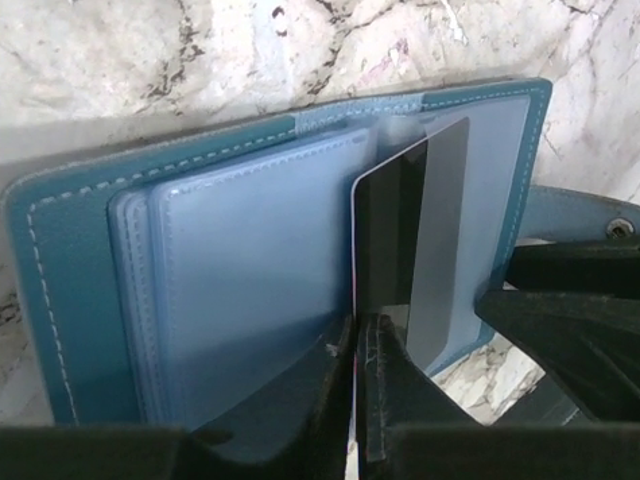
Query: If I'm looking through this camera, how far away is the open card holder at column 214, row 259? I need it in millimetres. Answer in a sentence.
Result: I'd say 119 millimeters.
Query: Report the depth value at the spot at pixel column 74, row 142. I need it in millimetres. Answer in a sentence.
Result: Its depth is about 104 millimeters.
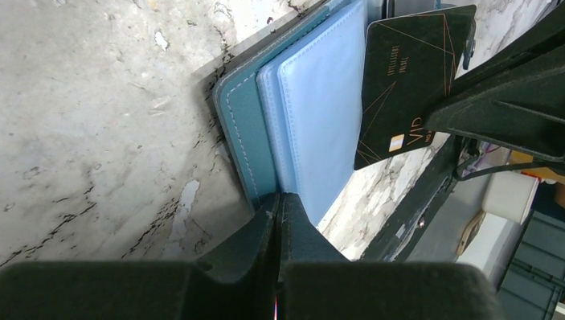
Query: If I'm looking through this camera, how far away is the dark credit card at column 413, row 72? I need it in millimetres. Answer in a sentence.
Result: I'd say 163 millimeters.
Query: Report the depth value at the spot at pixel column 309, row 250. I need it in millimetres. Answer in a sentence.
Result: Its depth is about 84 millimeters.
